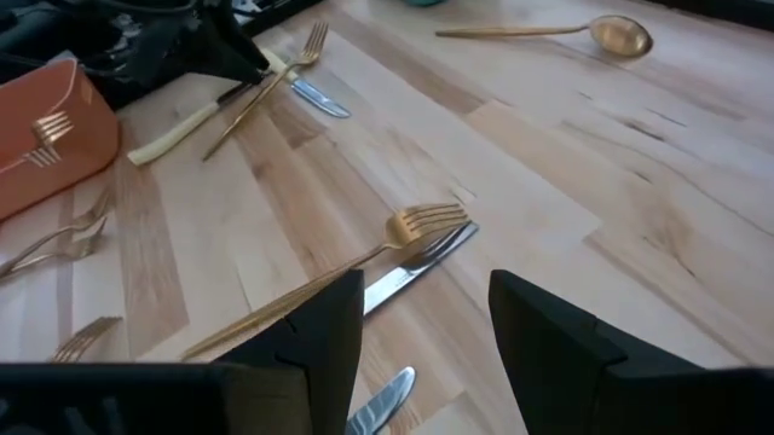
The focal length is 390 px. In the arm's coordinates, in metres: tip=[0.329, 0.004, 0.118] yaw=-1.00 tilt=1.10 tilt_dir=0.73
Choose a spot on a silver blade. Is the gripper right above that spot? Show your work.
Silver blade: pixel (371, 416)
Spot straight below the gripper: (487, 407)
Error right in the image ≈ -0.061 m
Error up in the image ≈ 0.000 m
Image right, in the arm's axes = (cos(yaw), sin(yaw)) = (cos(-1.00), sin(-1.00)) = (0.540, -0.841)
Image up, in the arm's axes = (-sin(yaw), cos(yaw)) = (0.841, 0.540)
Move = error right × image right + error up × image up = -0.061 × (0.540, -0.841) + 0.000 × (0.841, 0.540) = (-0.033, 0.051) m
Target = tip + move = (0.329, 0.004) + (-0.033, 0.051) = (0.296, 0.055) m
Length of the move = √((-0.033)² + 0.051²) = 0.061 m
Lined up (within 0.02 m)? 0.061 ≥ 0.02, so no
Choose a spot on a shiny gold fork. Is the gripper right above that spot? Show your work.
Shiny gold fork: pixel (81, 338)
Spot straight below the gripper: (487, 407)
Error right in the image ≈ -0.282 m
Error up in the image ≈ 0.061 m
Image right, in the arm's axes = (cos(yaw), sin(yaw)) = (cos(-1.00), sin(-1.00)) = (0.540, -0.841)
Image up, in the arm's axes = (-sin(yaw), cos(yaw)) = (0.841, 0.540)
Move = error right × image right + error up × image up = -0.282 × (0.540, -0.841) + 0.061 × (0.841, 0.540) = (-0.101, 0.270) m
Target = tip + move = (0.329, 0.004) + (-0.101, 0.270) = (0.228, 0.274) m
Length of the move = √((-0.101)² + 0.270²) = 0.288 m
Lined up (within 0.02 m)? 0.288 ≥ 0.02, so no
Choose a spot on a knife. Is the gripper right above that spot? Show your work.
Knife: pixel (302, 86)
Spot straight below the gripper: (487, 407)
Error right in the image ≈ -0.153 m
Error up in the image ≈ 0.345 m
Image right, in the arm's axes = (cos(yaw), sin(yaw)) = (cos(-1.00), sin(-1.00)) = (0.540, -0.841)
Image up, in the arm's axes = (-sin(yaw), cos(yaw)) = (0.841, 0.540)
Move = error right × image right + error up × image up = -0.153 × (0.540, -0.841) + 0.345 × (0.841, 0.540) = (0.208, 0.315) m
Target = tip + move = (0.329, 0.004) + (0.208, 0.315) = (0.537, 0.319) m
Length of the move = √(0.208² + 0.315²) = 0.377 m
Lined up (within 0.02 m)? 0.377 ≥ 0.02, so no
